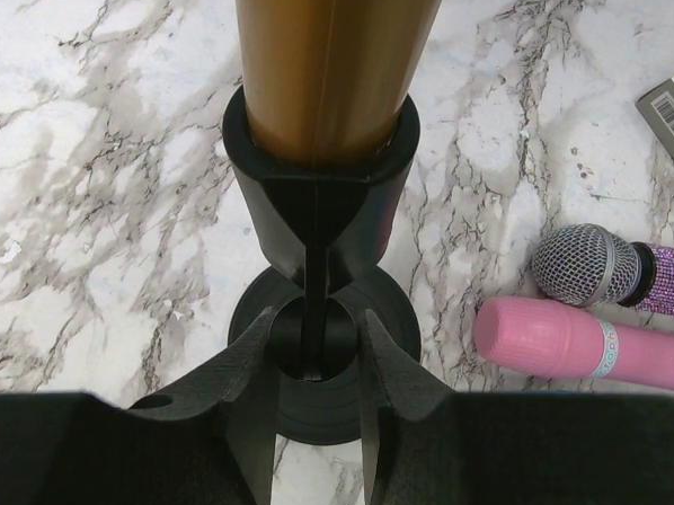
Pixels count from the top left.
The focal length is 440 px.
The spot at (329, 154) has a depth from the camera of 9 cm.
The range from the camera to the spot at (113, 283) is 27 cm.
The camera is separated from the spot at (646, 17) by 34 cm.
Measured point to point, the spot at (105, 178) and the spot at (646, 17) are 42 cm apart.
